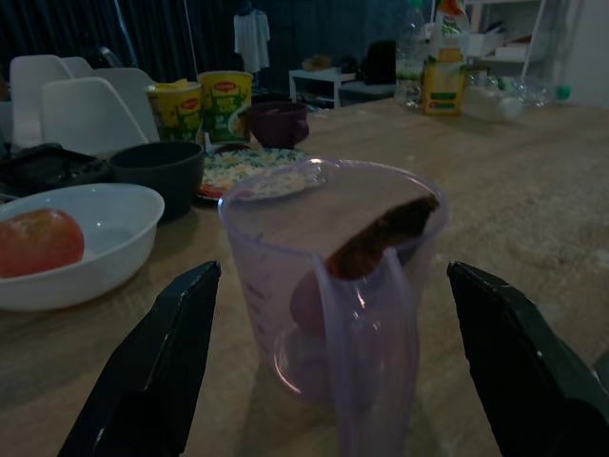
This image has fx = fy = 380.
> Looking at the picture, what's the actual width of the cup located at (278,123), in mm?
About 82 millimeters across.
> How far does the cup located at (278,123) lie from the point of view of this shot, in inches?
I'd estimate 21.1 inches.
